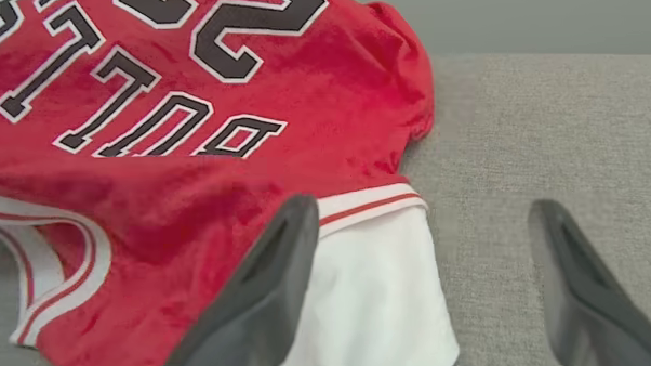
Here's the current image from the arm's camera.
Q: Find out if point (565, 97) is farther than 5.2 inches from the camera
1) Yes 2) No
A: 1
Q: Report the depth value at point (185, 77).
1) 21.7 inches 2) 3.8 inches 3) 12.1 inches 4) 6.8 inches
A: 3
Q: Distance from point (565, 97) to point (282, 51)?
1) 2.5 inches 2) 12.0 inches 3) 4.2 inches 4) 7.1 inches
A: 4
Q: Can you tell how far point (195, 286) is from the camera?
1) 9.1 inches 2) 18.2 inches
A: 1
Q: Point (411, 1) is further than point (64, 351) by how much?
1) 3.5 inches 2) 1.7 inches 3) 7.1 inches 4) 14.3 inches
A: 4
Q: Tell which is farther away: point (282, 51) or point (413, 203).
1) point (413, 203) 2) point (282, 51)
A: 2
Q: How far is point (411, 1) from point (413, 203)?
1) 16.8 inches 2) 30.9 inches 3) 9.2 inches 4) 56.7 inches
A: 1
